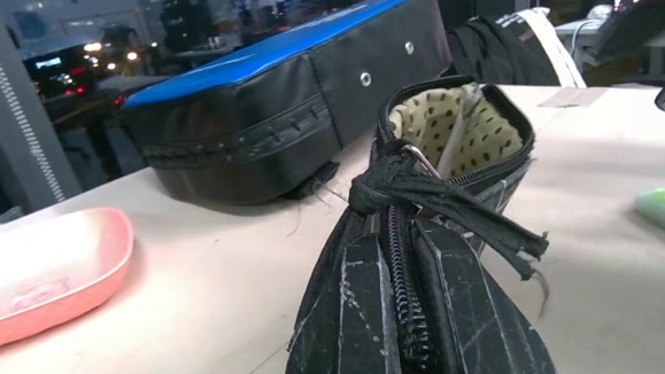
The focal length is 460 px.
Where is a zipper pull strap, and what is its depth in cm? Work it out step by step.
Position in the image: (392, 180)
Edge pixels: (365, 171), (547, 242)
Size in the image = sqrt((547 - 365)^2 + (242 - 171)^2) = 195 px
Actual size: about 4.8 cm
Distance = focal length * actual size / size in the image = 460 * 4.8 / 195 = 11.3 cm
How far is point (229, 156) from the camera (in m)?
0.372
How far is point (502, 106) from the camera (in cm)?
18.2
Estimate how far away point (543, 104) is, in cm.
56.1
